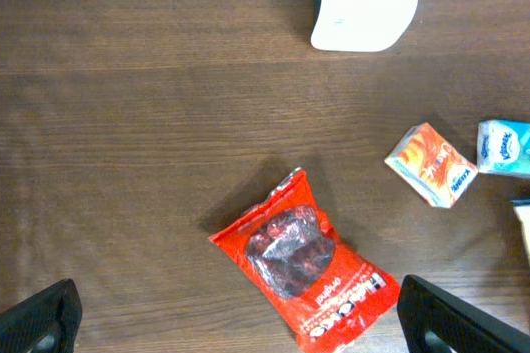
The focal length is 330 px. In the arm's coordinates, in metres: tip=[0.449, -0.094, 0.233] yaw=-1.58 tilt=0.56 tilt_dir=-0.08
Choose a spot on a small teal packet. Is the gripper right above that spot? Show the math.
Small teal packet: pixel (517, 145)
Going straight down, the gripper lands at: (231, 238)
Offset right in the picture: about 0.293 m
Offset up in the picture: about 0.096 m
Picture right, in the arm's axes = (cos(yaw), sin(yaw)) = (cos(-1.58), sin(-1.58)) = (-0.009, -1.000)
Picture up, in the arm's axes = (-sin(yaw), cos(yaw)) = (1.000, -0.009)
Move = offset right * picture right + offset up * picture up = 0.293 * (-0.009, -1.000) + 0.096 * (1.000, -0.009) = (0.093, -0.294) m
Goal = tip + move = (0.449, -0.094) + (0.093, -0.294) = (0.542, -0.388) m
Distance to move = sqrt(0.093^2 + (-0.294)^2) = 0.308 m
Lined up (within 0.02 m)? 0.308 >= 0.02, so no
